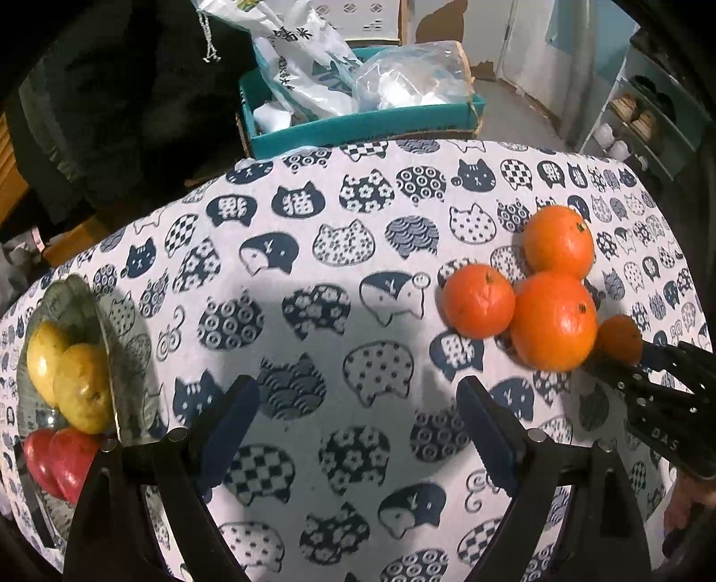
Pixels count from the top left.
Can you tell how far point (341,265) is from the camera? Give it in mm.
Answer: 177
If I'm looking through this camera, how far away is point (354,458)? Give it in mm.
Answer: 132
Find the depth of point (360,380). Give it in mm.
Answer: 150
